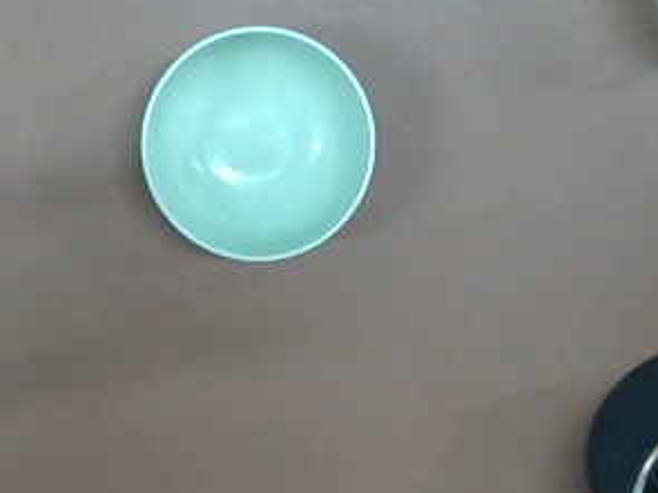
Width-wise, the green bowl comes in at 5.5 inches.
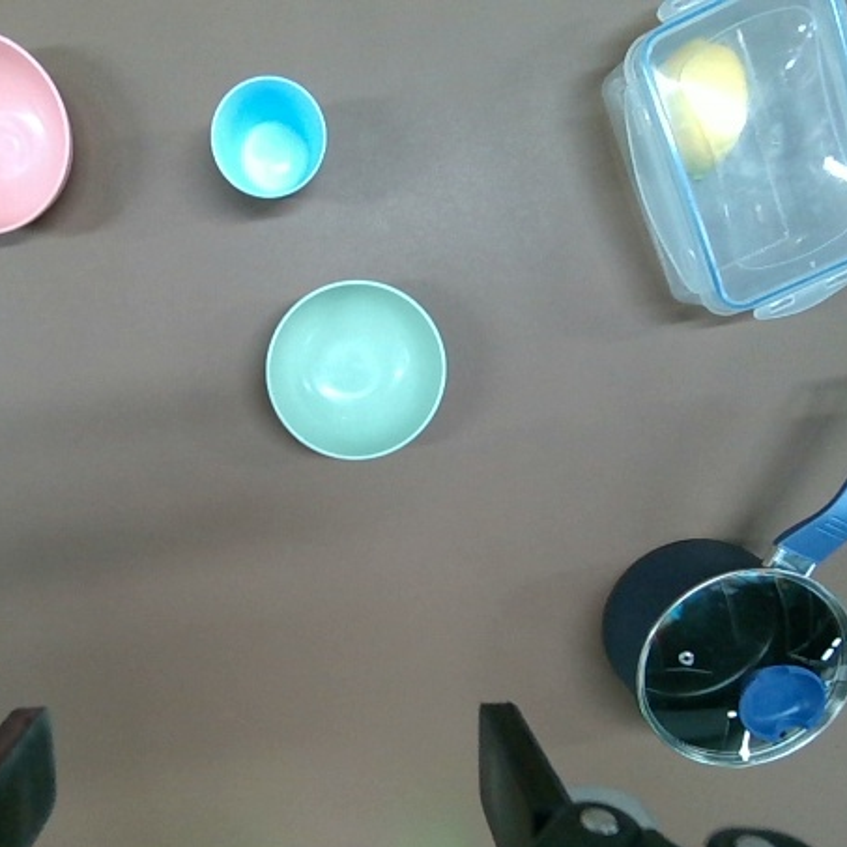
Width-wise, the blue bowl at [268, 122] comes in at 3.2 inches.
